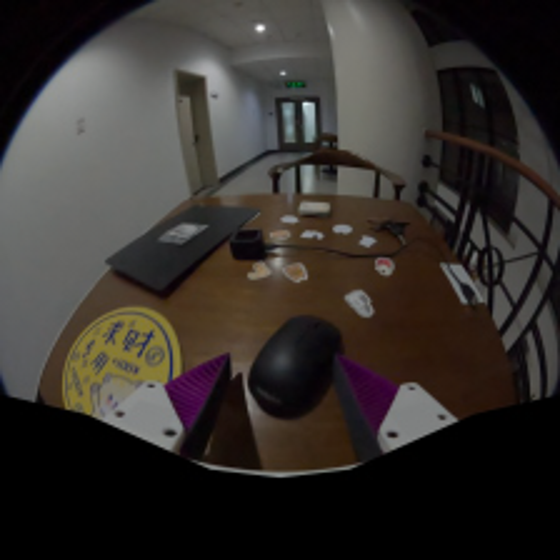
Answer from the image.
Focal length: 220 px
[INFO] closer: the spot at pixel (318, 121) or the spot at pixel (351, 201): The spot at pixel (351, 201).
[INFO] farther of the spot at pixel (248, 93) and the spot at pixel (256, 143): The spot at pixel (256, 143).
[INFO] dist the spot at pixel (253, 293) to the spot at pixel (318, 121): 6.82 m.
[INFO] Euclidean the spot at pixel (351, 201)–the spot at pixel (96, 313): 0.63 m.
